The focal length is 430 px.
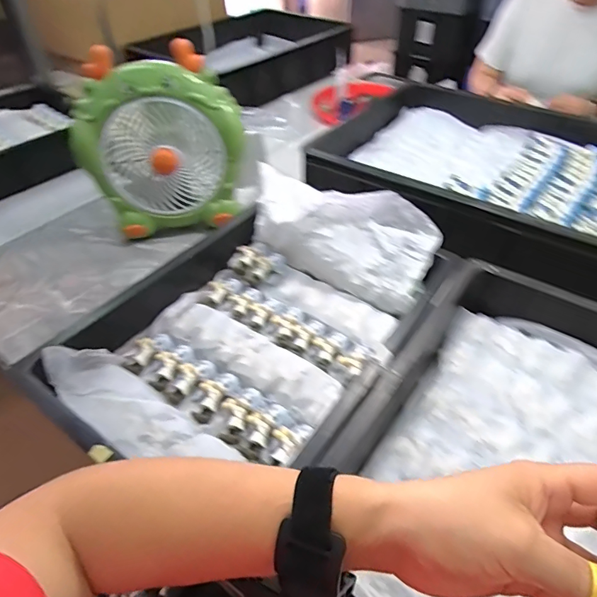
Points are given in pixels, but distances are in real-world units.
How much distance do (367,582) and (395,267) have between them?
0.355 meters

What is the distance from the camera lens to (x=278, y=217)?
63.4 cm

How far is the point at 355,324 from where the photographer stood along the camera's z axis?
57.6 centimetres

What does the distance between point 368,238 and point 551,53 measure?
99.6 cm

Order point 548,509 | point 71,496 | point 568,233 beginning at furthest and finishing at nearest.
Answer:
1. point 568,233
2. point 71,496
3. point 548,509

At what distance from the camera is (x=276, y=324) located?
58.0 cm

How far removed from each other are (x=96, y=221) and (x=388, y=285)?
2.772 ft

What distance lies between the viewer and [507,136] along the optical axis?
864 millimetres

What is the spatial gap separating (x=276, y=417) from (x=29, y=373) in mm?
274

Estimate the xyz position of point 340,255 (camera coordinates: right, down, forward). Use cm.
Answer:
(5.6, -5.7, 58.5)

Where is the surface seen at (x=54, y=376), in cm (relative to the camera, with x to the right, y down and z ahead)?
(-27.5, 8.8, 48.9)

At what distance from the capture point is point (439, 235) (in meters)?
0.592

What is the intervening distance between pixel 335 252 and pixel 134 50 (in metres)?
1.343

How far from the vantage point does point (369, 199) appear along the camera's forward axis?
617 mm

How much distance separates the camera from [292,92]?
4.178 feet

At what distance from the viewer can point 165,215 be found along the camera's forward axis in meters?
0.799

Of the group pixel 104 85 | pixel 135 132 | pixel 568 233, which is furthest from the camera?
pixel 135 132

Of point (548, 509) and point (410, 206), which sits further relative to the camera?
point (410, 206)

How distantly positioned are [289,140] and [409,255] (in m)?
0.696

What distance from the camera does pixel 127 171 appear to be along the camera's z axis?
79.9 cm

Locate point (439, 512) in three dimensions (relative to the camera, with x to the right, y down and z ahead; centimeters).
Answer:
(6.6, 10.0, 20.1)

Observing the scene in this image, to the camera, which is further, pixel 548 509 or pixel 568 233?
pixel 568 233

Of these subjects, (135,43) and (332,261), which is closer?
(332,261)
